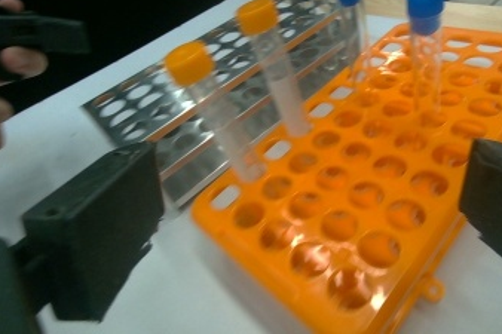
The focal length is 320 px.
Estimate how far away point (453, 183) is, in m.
0.158
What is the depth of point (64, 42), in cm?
25.4
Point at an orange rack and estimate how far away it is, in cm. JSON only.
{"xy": [339, 227], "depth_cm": 16.0}
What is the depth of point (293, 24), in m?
0.277
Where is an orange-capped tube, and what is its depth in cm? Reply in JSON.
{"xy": [189, 61], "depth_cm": 13.9}
